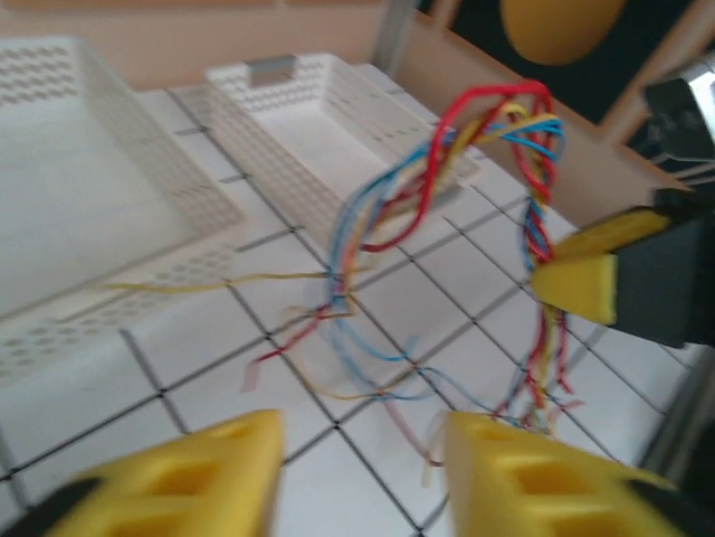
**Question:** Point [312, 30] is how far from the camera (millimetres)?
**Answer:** Maybe 715 millimetres.

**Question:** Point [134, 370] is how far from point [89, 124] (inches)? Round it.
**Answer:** roughly 13 inches

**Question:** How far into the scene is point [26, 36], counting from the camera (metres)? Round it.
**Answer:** The camera is 0.47 metres from point [26, 36].

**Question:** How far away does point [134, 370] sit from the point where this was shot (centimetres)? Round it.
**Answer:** About 35 centimetres.

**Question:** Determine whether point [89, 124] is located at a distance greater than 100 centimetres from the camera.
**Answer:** No.

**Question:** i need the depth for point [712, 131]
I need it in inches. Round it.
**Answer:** Close to 7 inches.

